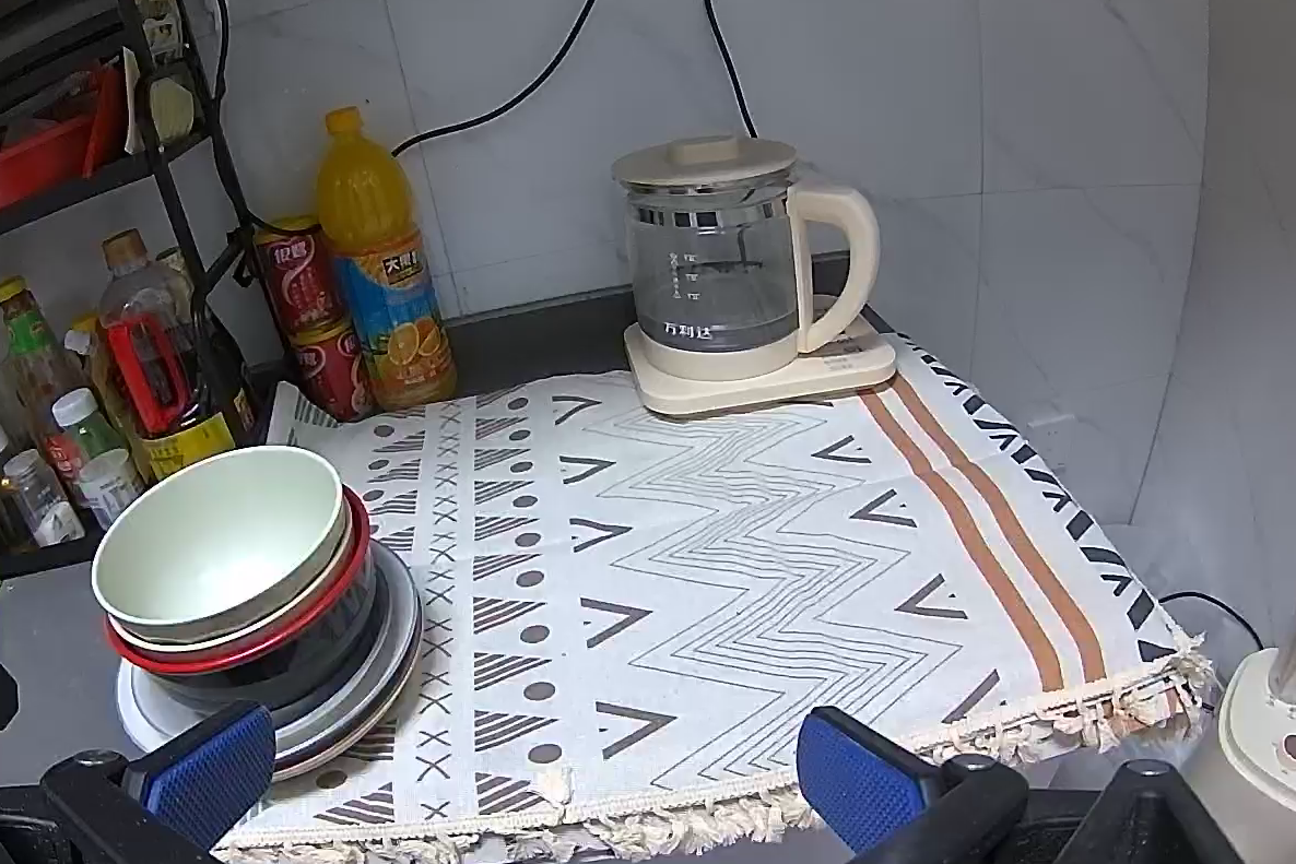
Q: Give me the direct distance from the orange juice bottle at (360, 185) to the patterned cloth at (646, 594). Use a full sentence.
A: A straight line from the orange juice bottle at (360, 185) to the patterned cloth at (646, 594) would be 40.4cm long.
Q: More than 3cm wide: is that true of the orange juice bottle at (360, 185)? Return a boolean.
A: true
Q: What distance separates the patterned cloth at (646, 594) from the camera? Use a full sentence.
A: Looking through the camera, the patterned cloth at (646, 594) is about 50.3cm away.
Q: Range to the orange juice bottle at (360, 185)? Use a full sentence.
A: The range from the camera to the orange juice bottle at (360, 185) is 62.3cm.
